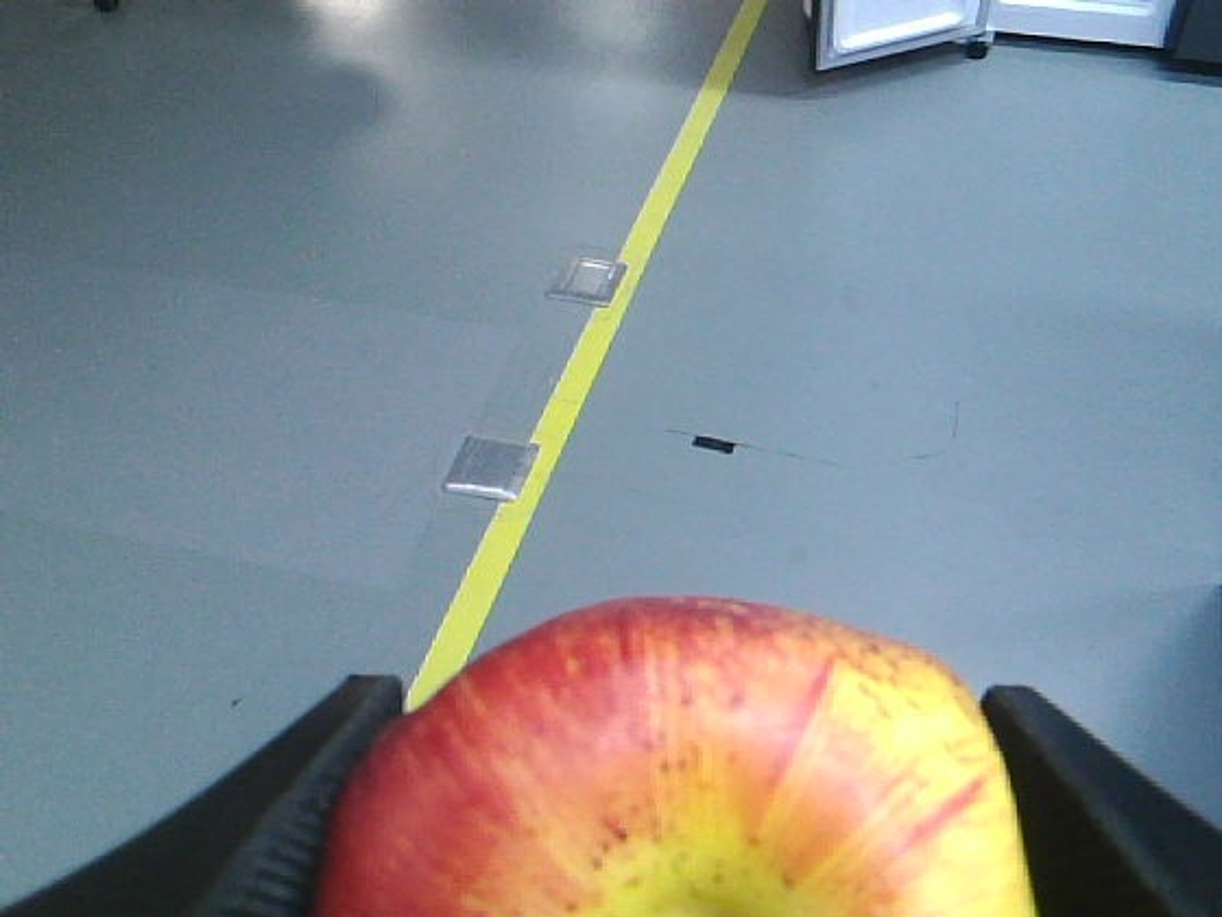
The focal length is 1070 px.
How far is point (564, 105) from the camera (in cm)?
225.8
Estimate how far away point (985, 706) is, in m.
0.121
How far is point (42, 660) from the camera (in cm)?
144.1
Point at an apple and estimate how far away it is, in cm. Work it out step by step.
Location: (681, 819)
Opposite edges: (332, 823), (1015, 823)
Span in pixels = 1015 - 332 = 683 px
Actual span ≈ 6.4 cm
Distance from the camera = focal length × actual span / span in pixels = 1070 × 6.4 / 683 = 10.0 cm
